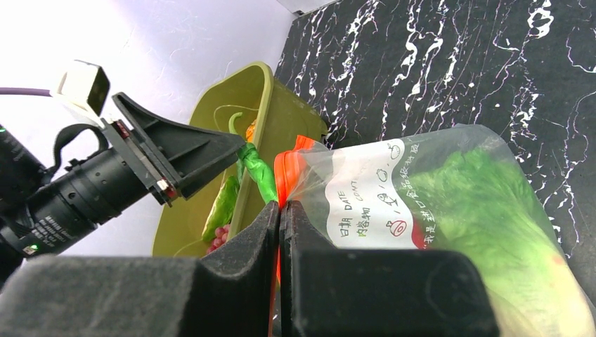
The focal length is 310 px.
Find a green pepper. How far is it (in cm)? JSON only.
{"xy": [222, 210], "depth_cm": 58.2}
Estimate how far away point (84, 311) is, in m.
0.030
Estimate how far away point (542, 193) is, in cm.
30.9
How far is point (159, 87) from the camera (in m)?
0.653
